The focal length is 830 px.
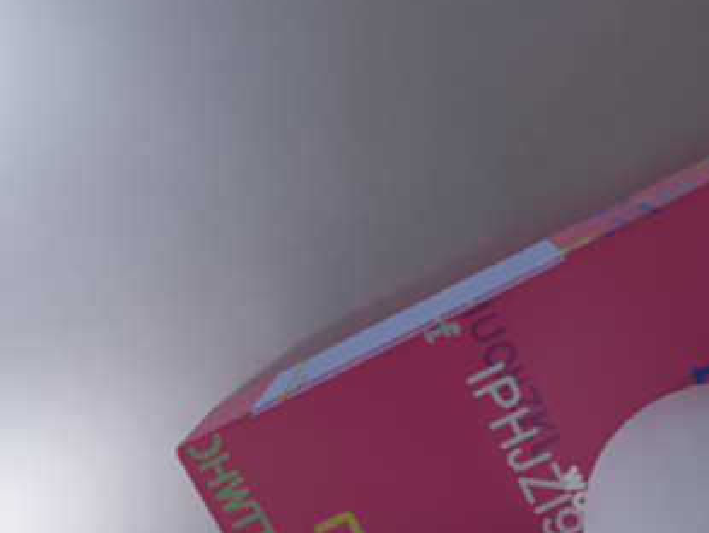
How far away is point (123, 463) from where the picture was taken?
0.732 ft

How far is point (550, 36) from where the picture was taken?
0.197 m

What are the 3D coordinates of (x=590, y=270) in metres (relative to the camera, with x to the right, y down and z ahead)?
(0.049, 0.001, 0.171)

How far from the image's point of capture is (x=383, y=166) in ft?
0.673

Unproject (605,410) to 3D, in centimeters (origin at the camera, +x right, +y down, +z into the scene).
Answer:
(5.4, 3.1, 17.4)

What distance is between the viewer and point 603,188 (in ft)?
0.656

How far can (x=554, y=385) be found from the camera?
0.175 metres

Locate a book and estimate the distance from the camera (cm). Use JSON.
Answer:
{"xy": [545, 352], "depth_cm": 17.4}

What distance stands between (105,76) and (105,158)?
2.0 cm

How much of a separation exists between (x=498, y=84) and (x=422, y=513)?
0.102 m

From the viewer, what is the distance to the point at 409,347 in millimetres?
177

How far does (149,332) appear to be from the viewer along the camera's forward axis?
0.714 feet

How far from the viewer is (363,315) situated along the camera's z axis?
0.211 meters
